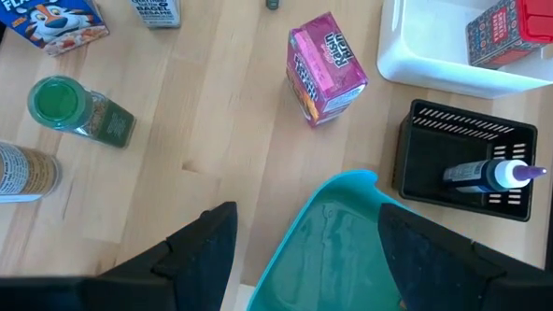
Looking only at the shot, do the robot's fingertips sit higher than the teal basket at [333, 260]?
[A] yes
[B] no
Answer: A
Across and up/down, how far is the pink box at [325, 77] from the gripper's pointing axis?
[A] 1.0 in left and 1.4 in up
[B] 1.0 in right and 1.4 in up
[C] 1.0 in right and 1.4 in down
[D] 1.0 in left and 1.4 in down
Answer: B
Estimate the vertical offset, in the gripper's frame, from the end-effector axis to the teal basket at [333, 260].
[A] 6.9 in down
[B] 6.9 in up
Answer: A
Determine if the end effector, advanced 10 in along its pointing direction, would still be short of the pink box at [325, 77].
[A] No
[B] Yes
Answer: A
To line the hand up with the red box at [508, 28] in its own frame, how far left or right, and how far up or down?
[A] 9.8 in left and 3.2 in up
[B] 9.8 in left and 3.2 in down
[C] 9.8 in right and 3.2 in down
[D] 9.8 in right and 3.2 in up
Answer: D
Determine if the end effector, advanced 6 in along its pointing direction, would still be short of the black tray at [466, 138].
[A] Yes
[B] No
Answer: A
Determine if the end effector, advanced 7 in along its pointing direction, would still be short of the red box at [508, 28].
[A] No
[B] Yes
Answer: B
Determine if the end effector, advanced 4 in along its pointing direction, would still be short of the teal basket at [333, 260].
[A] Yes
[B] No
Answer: A
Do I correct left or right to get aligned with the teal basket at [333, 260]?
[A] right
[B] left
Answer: A
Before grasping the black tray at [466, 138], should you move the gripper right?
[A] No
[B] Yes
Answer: B
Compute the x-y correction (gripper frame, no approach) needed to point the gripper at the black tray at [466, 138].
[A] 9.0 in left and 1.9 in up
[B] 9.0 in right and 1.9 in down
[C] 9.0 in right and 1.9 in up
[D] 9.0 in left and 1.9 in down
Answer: B
